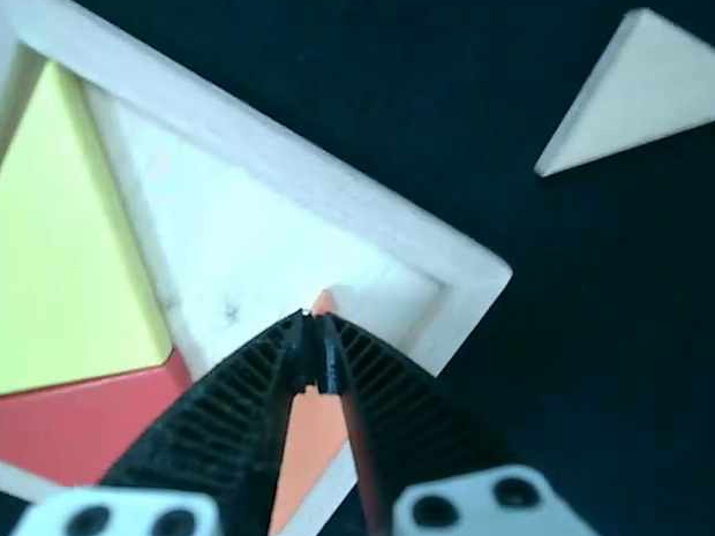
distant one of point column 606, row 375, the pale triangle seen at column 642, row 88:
point column 606, row 375
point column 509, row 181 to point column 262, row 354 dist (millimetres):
68
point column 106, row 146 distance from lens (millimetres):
115
